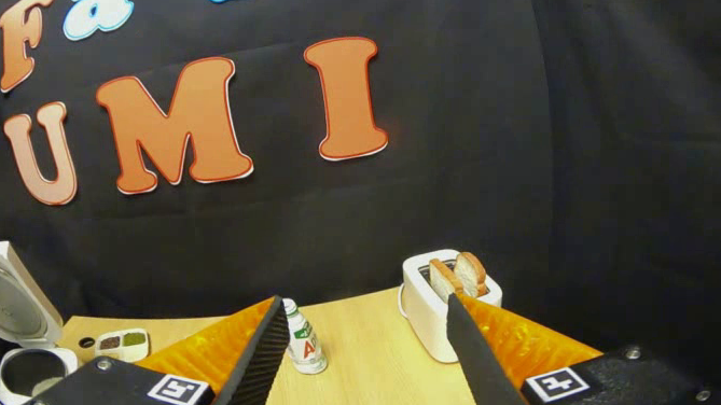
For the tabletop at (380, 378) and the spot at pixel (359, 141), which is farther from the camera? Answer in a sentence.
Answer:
From the camera's viewpoint, the farther of the tabletop at (380, 378) and the spot at pixel (359, 141) is the spot at pixel (359, 141).
